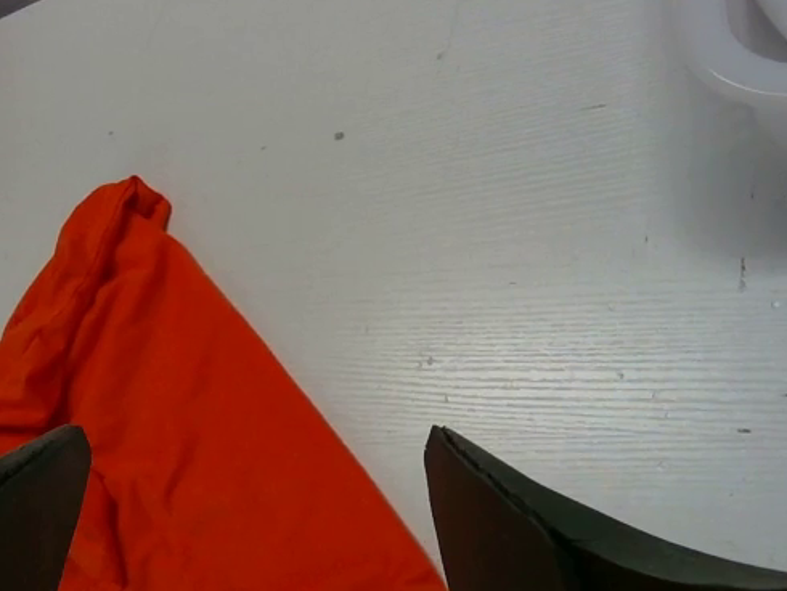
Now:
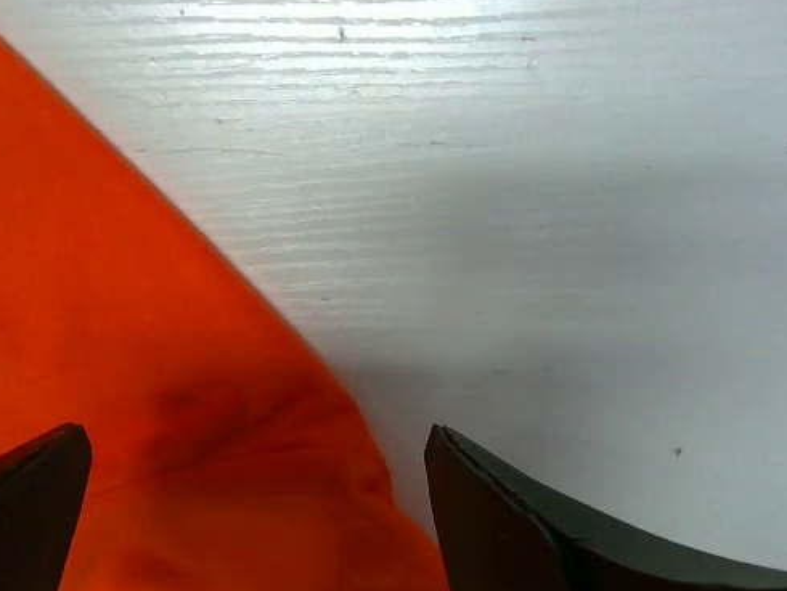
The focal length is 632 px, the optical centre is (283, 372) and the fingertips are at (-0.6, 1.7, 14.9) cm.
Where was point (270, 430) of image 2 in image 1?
[391, 585]
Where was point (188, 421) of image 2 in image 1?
[345, 575]
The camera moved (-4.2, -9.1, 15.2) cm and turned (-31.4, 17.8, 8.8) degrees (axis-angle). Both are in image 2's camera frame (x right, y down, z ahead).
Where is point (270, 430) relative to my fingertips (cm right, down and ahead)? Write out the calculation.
Match in image 1: (391, 585)
Lens distortion: small
With the camera's turn undone = (391, 585) rotated by (31.4, -17.8, -8.8) degrees = (192, 224)
Disparity in y = 224 - 430 = -206 px
Pixels from centre = 224 - 372 = -148 px
Depth = (focal length * move down - pixels from centre * move ahead) / disparity = (632 * (-9.1) - (-148) * 15.2) / (-206) = (-5751.2 - (-2249.6)) / (-206) = -3501.6 / (-206) = 17.0 cm
Right of the camera = (x - centre x) * depth / focal length = (270 - 283) * 17.0 / 632 = -0.3 cm
Down from the camera = (y - centre y) * depth / focal length = (430 - 372) * 17.0 / 632 = 1.6 cm
From the fingertips = (right, down, depth) - fingertips = (-0.3, 1.6, 17.0) - (-0.6, 1.7, 14.9) = (0.3, -0.1, 2.1) cm
Is that point where the fingertips would close? maybe
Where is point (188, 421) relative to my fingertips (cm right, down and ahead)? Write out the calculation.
Match in image 1: (345, 575)
Lens distortion: small
With the camera's turn undone = (345, 575) rotated by (31.4, -17.8, -8.8) degrees = (146, 222)
Disparity in y = 222 - 421 = -199 px
Pixels from centre = 222 - 372 = -150 px
Depth = (focal length * move down - pixels from centre * move ahead) / disparity = (632 * (-9.1) - (-150) * 15.2) / (-199) = (-5751.2 - (-2280)) / (-199) = -3471.2 / (-199) = 17.4 cm
Right of the camera = (x - centre x) * depth / focal length = (188 - 283) * 17.4 / 632 = -2.6 cm
Down from the camera = (y - centre y) * depth / focal length = (421 - 372) * 17.4 / 632 = 1.3 cm
From the fingertips = (right, down, depth) - fingertips = (-2.6, 1.3, 17.4) - (-0.6, 1.7, 14.9) = (-2.0, -0.4, 2.5) cm
Is that point where the fingertips would close? no
